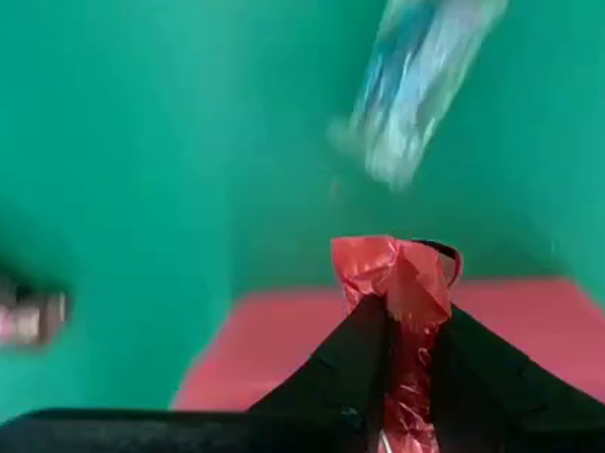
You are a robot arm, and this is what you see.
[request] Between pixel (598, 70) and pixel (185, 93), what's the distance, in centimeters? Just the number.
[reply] 15.4
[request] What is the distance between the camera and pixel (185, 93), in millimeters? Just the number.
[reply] 183
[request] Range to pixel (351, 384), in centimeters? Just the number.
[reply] 6.5
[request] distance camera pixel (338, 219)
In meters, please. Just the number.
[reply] 0.204
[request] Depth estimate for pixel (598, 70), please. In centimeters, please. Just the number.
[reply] 16.4
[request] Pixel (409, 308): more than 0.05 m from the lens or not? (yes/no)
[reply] yes
